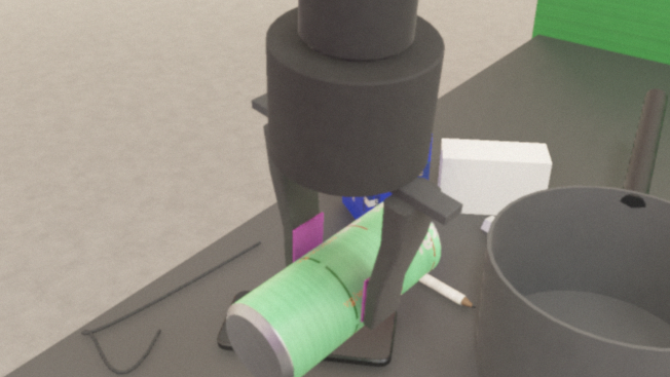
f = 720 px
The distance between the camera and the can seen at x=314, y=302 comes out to 0.38 m.
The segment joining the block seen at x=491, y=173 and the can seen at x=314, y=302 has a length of 0.42 m.
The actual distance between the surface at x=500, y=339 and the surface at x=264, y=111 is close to 0.26 m.
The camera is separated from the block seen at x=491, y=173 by 0.75 m.
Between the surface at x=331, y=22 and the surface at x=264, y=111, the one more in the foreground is the surface at x=331, y=22.
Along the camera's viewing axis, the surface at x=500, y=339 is 0.52 m out.
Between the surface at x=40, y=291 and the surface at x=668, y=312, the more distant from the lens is the surface at x=40, y=291.
